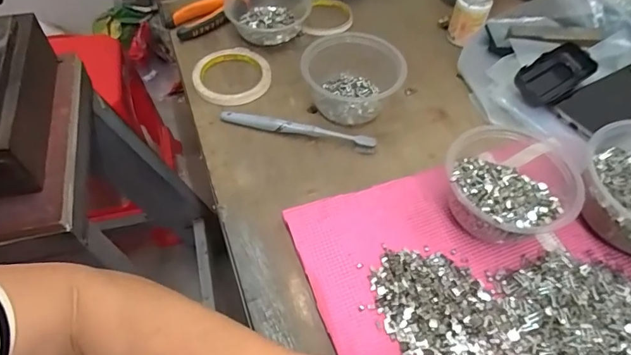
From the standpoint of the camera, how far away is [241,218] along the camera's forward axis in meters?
0.446

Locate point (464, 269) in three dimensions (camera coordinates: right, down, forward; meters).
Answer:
(0.134, 0.083, 0.404)

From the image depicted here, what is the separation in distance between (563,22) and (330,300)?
0.519 meters

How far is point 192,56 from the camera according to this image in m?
0.585

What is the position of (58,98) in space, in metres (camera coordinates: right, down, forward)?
(-0.337, -0.104, 0.574)

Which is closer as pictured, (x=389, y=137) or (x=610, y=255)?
(x=610, y=255)

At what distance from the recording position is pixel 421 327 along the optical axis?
367mm

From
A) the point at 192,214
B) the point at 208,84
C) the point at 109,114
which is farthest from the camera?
the point at 192,214

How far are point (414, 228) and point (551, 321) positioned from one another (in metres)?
0.135

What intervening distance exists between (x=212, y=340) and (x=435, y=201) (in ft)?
0.846

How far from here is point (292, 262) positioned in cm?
41.6

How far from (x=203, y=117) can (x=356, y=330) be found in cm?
29.8

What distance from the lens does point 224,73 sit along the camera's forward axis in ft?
1.839

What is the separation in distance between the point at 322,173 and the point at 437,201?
4.77 inches

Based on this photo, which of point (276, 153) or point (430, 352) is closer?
point (430, 352)

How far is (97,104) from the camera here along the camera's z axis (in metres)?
0.700

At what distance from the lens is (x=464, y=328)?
365 millimetres

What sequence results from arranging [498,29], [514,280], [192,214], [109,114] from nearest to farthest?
[514,280] < [498,29] < [109,114] < [192,214]

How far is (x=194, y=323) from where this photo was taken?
1.020 feet

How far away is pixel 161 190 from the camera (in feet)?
2.993

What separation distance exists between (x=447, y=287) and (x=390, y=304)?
50 millimetres

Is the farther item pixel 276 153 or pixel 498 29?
pixel 498 29

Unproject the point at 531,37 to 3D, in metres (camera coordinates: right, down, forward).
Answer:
(0.289, -0.187, 0.603)
